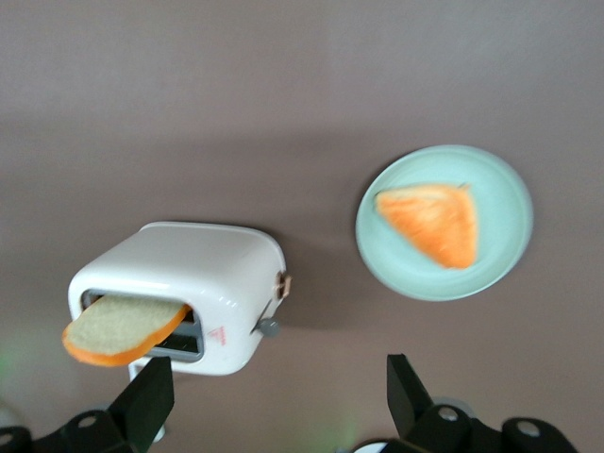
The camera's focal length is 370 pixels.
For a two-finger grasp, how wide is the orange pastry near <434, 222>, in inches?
4.0 in
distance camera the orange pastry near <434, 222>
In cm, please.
41.9 cm
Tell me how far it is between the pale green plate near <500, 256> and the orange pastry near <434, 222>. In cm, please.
10.7 cm
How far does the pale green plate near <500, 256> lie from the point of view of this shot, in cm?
45.0 cm
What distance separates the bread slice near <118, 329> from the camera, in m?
0.373 m
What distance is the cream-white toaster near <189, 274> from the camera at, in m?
0.397 m
